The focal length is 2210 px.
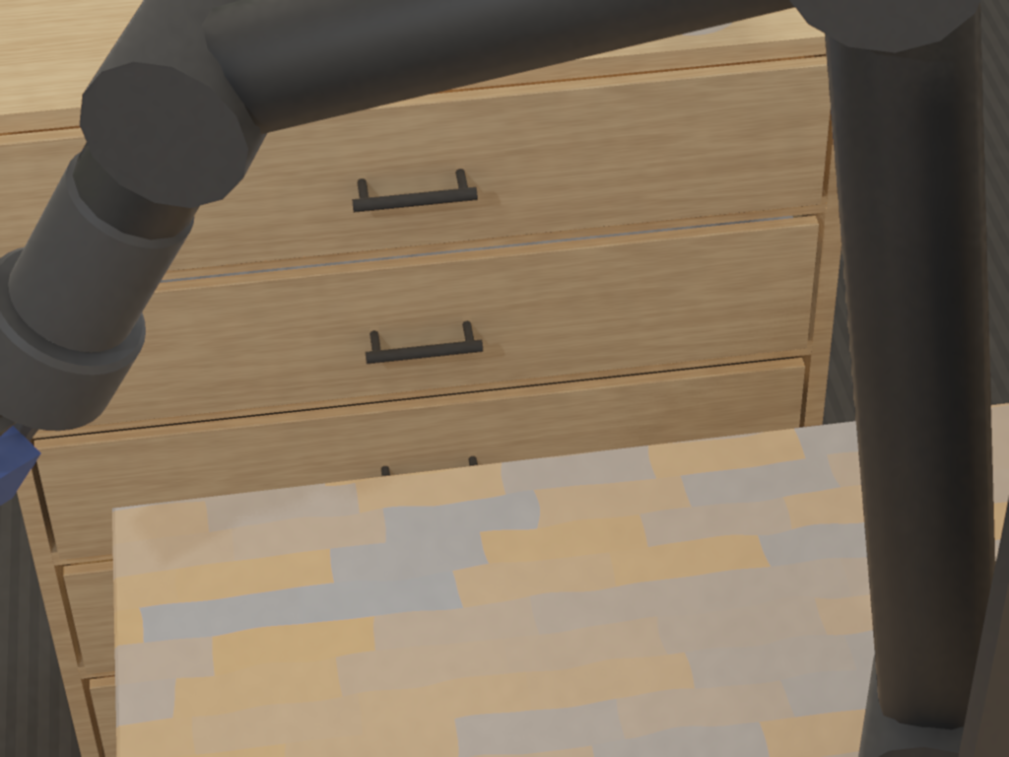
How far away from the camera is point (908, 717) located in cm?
103.3

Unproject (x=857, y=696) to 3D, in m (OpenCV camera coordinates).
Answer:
(0.195, 0.176, 1.219)

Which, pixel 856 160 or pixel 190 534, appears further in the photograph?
pixel 190 534

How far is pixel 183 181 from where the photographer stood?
0.926 meters

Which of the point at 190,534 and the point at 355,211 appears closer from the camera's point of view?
the point at 190,534

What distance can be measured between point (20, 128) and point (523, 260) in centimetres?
43.2

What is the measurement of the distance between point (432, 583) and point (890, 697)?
1.109 feet

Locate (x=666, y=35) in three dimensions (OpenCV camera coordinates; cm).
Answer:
(6.1, -12.8, 82.6)

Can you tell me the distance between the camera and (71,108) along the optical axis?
172.3 cm

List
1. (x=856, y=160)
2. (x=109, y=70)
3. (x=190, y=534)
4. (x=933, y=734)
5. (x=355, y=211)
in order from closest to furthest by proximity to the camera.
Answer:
(x=856, y=160), (x=109, y=70), (x=933, y=734), (x=190, y=534), (x=355, y=211)

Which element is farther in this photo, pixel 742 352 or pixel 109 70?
pixel 742 352

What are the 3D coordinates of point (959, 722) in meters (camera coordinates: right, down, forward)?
(0.212, 0.161, 1.028)

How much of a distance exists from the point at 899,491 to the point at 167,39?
0.359 m

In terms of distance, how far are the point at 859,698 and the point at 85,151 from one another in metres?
0.534

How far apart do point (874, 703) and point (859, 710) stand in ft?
0.487

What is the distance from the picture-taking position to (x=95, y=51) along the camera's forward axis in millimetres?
1779

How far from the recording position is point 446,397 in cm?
198.1

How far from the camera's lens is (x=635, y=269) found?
1.897 metres

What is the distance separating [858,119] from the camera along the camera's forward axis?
81.6cm

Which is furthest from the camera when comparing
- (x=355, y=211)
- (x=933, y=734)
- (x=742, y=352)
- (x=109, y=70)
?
(x=742, y=352)

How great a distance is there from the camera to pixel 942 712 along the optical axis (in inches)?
40.24

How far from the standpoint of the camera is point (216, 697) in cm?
122.8

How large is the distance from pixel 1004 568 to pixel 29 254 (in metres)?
0.477
